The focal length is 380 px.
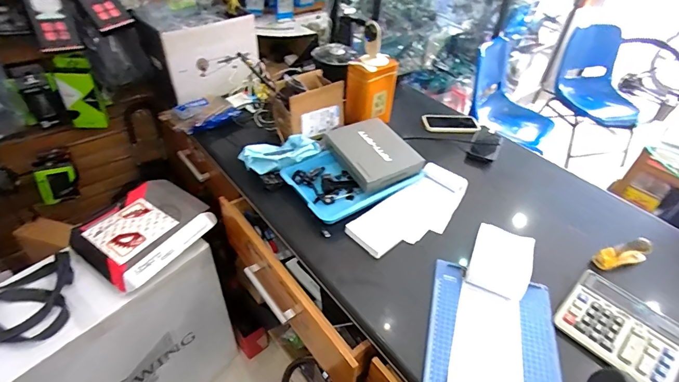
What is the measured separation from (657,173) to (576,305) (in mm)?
1737

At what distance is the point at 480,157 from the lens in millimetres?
1149

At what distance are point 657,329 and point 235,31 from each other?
1.323 meters

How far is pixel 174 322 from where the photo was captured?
114.2 centimetres

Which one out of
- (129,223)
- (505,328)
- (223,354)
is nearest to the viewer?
(505,328)

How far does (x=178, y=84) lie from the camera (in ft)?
4.094

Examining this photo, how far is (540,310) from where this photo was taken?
2.400ft

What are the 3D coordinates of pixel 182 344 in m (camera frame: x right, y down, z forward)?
(-0.503, 0.492, 1.215)

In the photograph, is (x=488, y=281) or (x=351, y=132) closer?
(x=488, y=281)

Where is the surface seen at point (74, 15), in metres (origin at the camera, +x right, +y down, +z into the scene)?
(-0.782, -0.518, 1.121)

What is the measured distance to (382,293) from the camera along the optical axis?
836 millimetres

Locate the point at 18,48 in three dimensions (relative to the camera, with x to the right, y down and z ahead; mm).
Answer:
(-911, -403, 1077)

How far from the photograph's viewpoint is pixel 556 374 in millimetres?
656

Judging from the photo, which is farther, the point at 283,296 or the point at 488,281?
the point at 283,296

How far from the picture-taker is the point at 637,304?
2.463ft

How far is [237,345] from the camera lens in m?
1.471

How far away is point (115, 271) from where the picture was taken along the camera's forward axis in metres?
0.924

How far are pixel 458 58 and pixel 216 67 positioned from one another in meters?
1.867

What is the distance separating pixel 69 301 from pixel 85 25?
78.7 cm

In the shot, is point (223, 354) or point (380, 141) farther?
point (223, 354)

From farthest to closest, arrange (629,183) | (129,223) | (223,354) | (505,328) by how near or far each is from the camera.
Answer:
(629,183) > (223,354) > (129,223) > (505,328)

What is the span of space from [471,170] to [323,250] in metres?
0.558

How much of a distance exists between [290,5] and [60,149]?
1021mm
